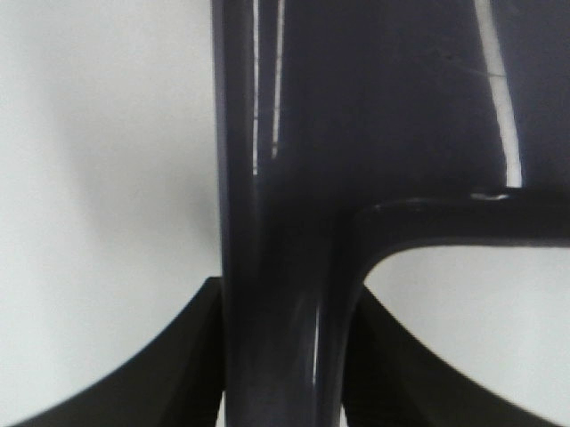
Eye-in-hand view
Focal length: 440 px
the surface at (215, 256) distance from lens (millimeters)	151
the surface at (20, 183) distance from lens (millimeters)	145
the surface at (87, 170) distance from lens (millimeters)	143
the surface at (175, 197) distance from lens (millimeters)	145
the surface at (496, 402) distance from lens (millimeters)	66
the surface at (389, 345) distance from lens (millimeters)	84
